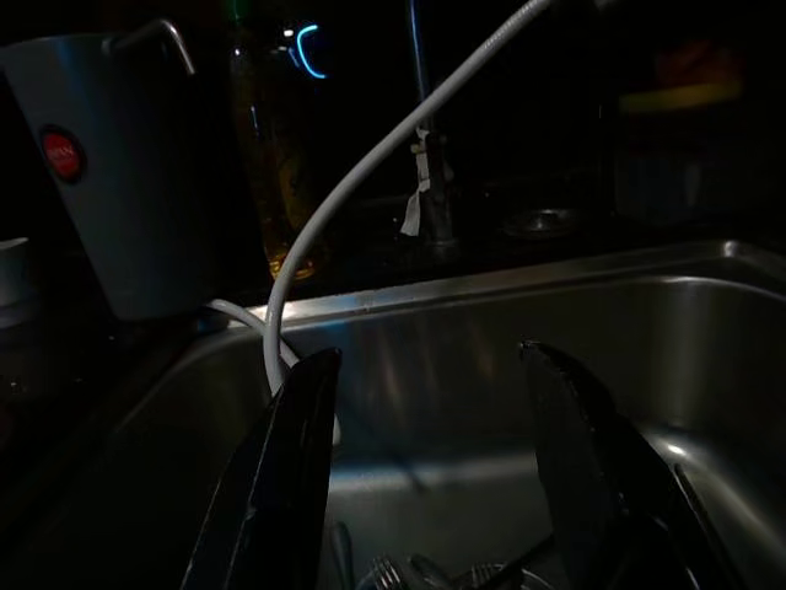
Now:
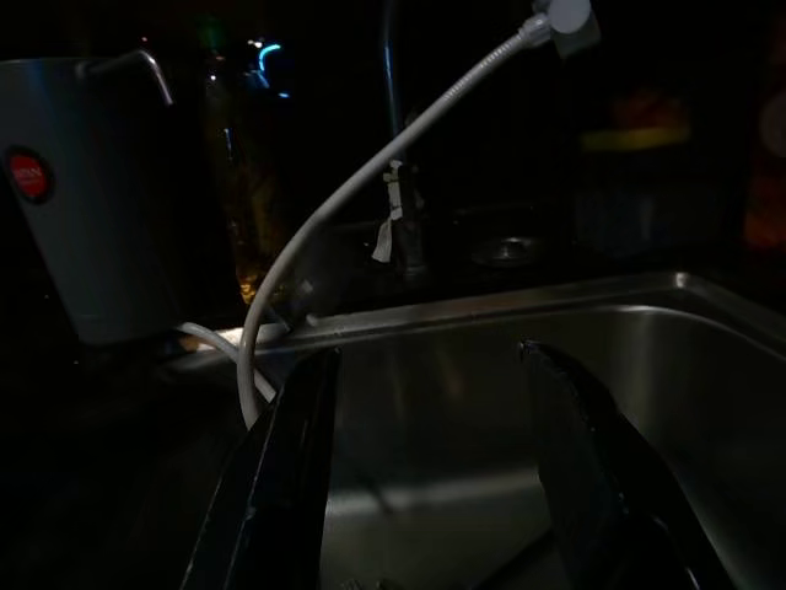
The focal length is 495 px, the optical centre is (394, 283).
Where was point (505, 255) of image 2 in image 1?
[539, 226]
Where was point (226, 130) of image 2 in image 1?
[252, 108]
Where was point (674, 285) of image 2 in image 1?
[722, 254]
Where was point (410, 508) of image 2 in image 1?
[442, 484]
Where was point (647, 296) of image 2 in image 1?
[692, 266]
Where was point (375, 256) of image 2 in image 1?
[403, 230]
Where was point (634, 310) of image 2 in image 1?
[677, 281]
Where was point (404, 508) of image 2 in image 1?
[436, 484]
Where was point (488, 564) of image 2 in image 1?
[521, 542]
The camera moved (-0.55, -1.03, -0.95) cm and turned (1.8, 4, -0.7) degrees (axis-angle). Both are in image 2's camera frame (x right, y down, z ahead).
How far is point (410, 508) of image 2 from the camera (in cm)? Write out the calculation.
Match in image 1: (442, 484)
Lens distortion: small
Corrected for the turn = (442, 484) rotated by (-1.8, -4, 0.7) degrees = (405, 502)
Disparity in y = 502 - 508 = -6 px, too small to triangulate
Depth: about 50.8 cm
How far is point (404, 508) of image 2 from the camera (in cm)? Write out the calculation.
Match in image 1: (436, 484)
Lens distortion: small
Corrected for the turn = (436, 484) rotated by (-1.8, -4, 0.7) degrees = (399, 502)
Disparity in y = 502 - 508 = -6 px, too small to triangulate
Depth: about 50.9 cm
